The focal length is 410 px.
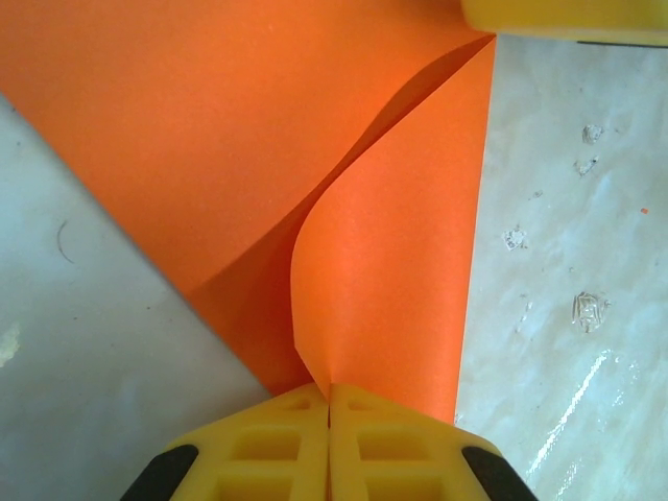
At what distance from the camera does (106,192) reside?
0.07 meters

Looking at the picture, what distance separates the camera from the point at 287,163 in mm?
87

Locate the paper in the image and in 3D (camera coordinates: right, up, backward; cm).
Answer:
(386, 283), at (1.4, -0.7, -9.8)

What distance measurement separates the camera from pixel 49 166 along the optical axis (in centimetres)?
7.0

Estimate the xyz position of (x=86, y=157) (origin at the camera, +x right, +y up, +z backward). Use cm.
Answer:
(-4.2, 1.7, -7.2)

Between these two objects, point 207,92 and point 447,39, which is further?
point 447,39

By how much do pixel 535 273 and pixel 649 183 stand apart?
6.5cm

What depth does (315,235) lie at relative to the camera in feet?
0.30

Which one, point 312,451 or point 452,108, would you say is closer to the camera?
point 312,451

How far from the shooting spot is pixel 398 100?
0.10m

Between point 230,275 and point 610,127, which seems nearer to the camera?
point 230,275

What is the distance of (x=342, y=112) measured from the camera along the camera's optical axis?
92 millimetres

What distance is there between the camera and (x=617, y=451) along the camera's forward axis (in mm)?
146

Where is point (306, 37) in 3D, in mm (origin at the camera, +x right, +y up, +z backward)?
(-4, 46, -87)

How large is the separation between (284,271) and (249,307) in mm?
10

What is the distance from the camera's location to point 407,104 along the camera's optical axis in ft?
0.33

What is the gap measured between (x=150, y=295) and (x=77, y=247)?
15mm

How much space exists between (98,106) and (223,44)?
0.03 m
